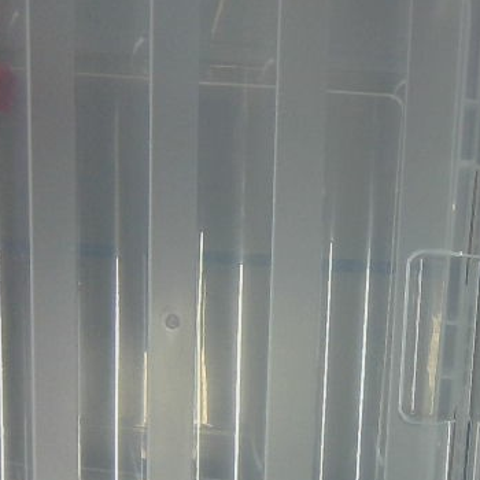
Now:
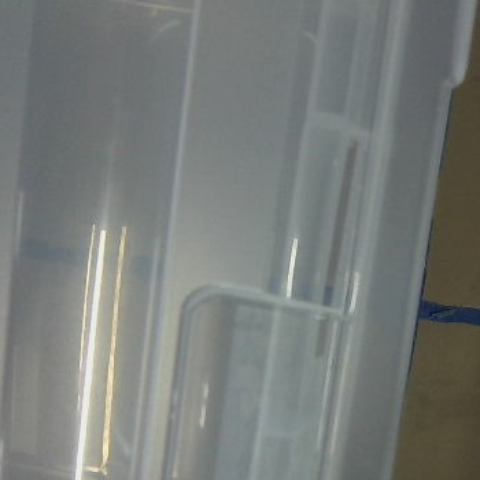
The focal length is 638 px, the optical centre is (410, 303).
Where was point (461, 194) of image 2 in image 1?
out of view
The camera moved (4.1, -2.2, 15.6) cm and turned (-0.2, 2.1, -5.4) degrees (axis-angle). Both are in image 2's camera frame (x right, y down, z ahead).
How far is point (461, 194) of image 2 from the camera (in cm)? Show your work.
In image 1: out of view, so can't triangulate
Depth by eye ~ 32.2 cm
